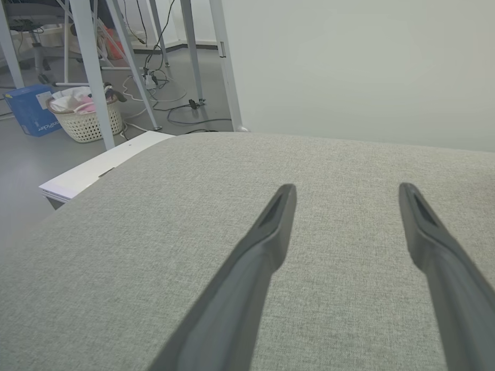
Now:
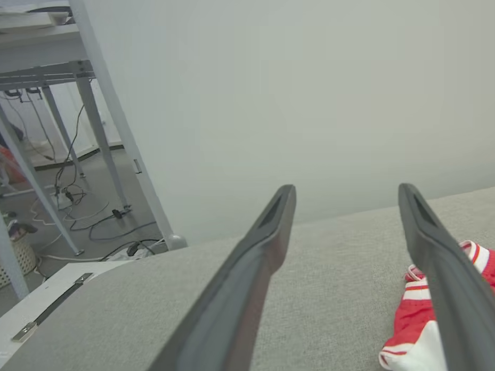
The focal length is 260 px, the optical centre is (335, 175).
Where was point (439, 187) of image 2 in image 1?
out of view
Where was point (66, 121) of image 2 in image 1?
[159, 10]
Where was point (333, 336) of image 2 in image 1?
[387, 236]
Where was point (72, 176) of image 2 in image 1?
[159, 63]
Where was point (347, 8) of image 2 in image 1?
out of view
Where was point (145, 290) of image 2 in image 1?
[216, 153]
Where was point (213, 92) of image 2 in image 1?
out of view
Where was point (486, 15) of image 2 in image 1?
out of view
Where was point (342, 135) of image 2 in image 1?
[433, 64]
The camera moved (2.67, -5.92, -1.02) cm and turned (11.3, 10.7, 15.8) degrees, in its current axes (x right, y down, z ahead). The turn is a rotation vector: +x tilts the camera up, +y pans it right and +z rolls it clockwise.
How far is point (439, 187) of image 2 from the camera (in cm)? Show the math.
In image 1: out of view, so can't triangulate
Depth by eye ≈ 71.5 cm
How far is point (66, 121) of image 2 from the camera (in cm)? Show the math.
In image 1: (159, 10)
Lens distortion: too large to triangulate
Depth by eye ≈ 210.0 cm
